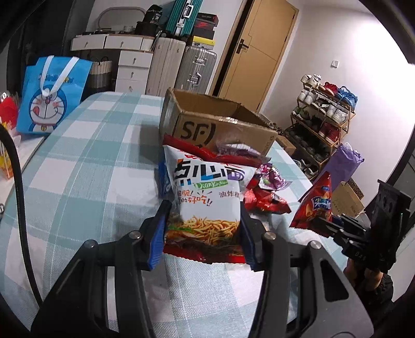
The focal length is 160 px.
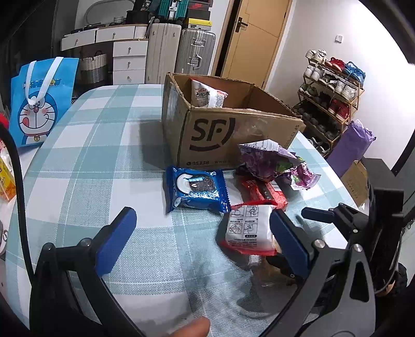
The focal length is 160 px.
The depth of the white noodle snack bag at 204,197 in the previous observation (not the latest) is 9.8 centimeters.
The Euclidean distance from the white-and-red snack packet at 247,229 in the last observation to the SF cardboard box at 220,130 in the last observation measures 13.6 centimeters.
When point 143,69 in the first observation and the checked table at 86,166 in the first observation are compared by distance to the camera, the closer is the checked table at 86,166 in the first observation.
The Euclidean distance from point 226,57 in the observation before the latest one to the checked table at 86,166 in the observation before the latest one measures 239.6 centimeters.
